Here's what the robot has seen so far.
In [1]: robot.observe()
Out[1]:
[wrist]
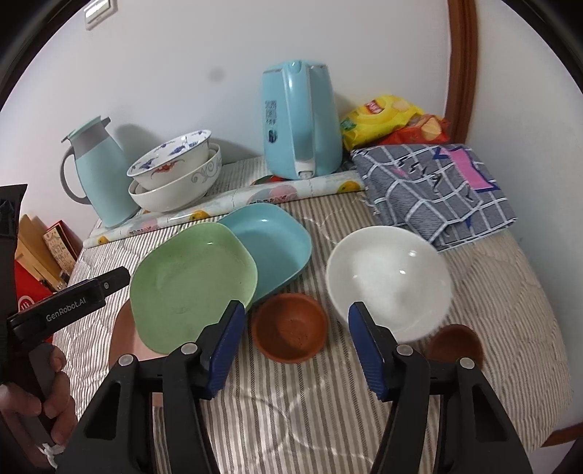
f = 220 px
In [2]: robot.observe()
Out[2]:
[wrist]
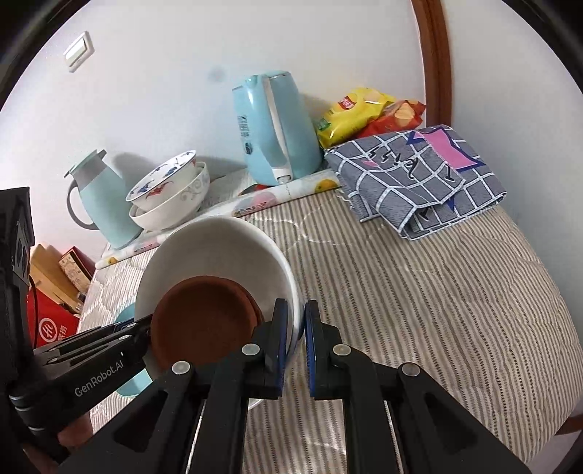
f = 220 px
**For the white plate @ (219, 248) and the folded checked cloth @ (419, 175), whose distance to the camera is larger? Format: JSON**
{"answer": "folded checked cloth"}

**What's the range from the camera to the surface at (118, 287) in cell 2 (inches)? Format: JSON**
{"answer_in": 13.8}

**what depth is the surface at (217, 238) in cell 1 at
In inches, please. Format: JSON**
{"answer_in": 9.7}

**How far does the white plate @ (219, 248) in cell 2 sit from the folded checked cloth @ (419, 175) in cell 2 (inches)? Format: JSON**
{"answer_in": 11.8}

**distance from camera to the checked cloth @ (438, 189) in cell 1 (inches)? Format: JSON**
{"answer_in": 11.4}

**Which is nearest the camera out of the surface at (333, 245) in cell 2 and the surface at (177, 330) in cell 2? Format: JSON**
{"answer": "surface at (177, 330) in cell 2"}

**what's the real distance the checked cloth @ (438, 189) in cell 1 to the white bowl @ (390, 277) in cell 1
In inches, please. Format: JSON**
{"answer_in": 7.2}

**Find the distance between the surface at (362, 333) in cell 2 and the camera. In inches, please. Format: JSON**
{"answer_in": 8.4}

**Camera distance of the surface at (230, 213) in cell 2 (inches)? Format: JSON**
{"answer_in": 14.4}

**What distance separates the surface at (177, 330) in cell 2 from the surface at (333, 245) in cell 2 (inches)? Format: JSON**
{"answer_in": 8.8}

